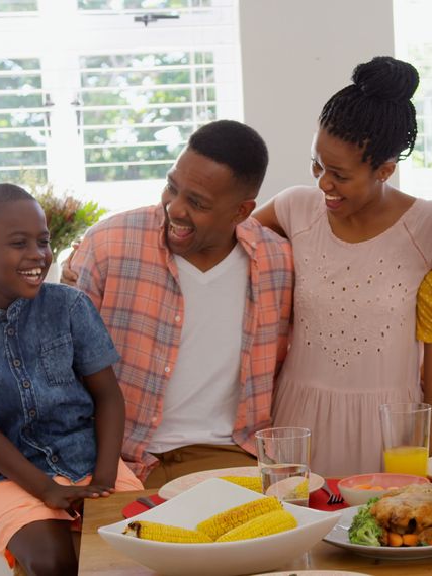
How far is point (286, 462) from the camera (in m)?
1.47
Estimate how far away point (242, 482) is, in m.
1.61
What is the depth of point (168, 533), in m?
1.34
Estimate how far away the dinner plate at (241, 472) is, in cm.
168.5
